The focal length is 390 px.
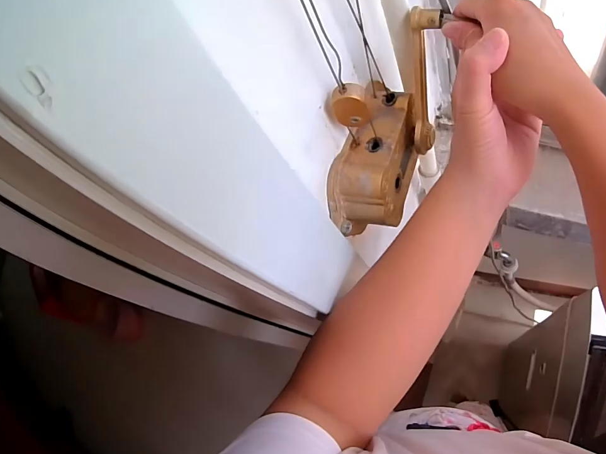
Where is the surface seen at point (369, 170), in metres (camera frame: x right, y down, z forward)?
(0.047, -0.041, 0.274)

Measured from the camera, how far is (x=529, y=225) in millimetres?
529

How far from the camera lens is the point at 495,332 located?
47.28 inches

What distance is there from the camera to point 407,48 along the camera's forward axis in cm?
28.0

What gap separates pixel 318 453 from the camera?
224 millimetres

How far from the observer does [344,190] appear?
28.1 centimetres

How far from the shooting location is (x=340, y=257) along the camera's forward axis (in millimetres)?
295

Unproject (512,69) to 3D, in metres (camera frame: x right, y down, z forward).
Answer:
(0.118, -0.097, 0.191)

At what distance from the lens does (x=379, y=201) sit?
275 millimetres

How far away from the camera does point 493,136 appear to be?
0.706ft

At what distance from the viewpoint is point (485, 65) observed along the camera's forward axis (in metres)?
0.193
